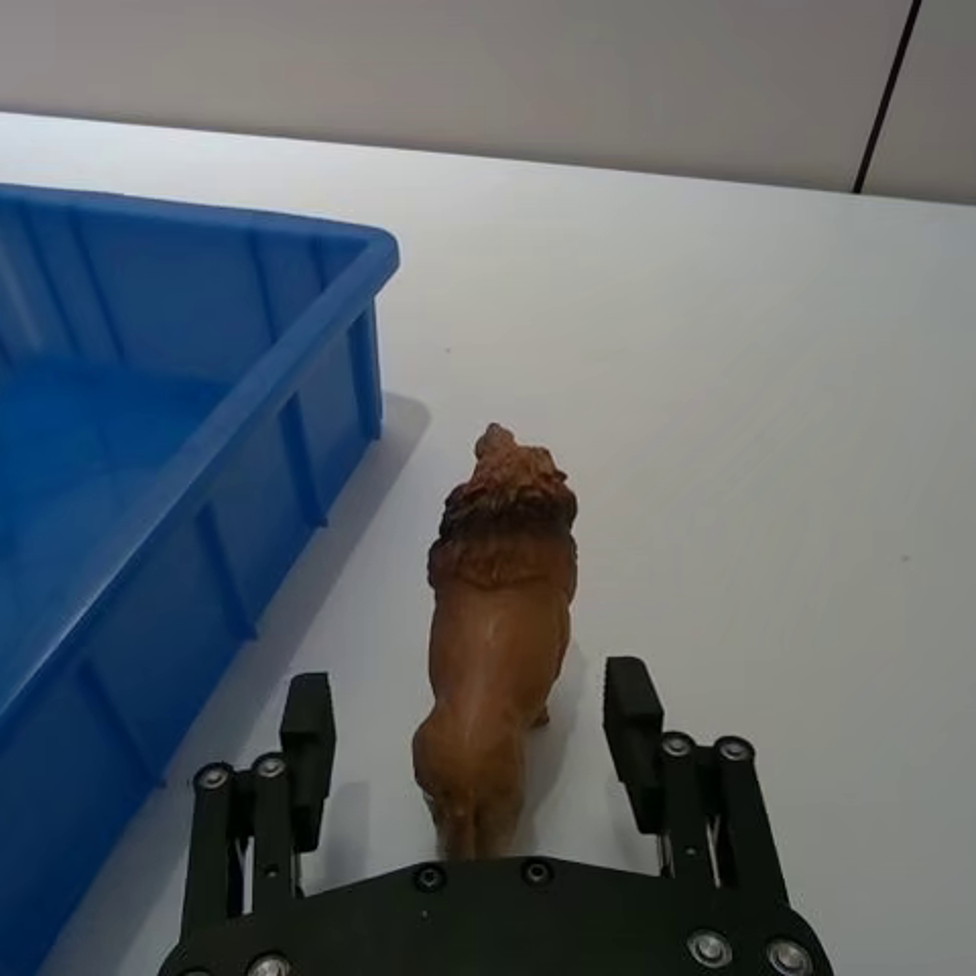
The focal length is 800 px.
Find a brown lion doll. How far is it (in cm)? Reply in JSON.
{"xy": [495, 633], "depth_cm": 16.5}
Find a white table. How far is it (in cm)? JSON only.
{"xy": [816, 367], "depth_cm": 32.6}
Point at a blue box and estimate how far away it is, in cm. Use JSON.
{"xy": [167, 210], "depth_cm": 28.1}
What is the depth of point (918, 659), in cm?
22.1
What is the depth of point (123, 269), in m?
0.30
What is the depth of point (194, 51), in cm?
52.1
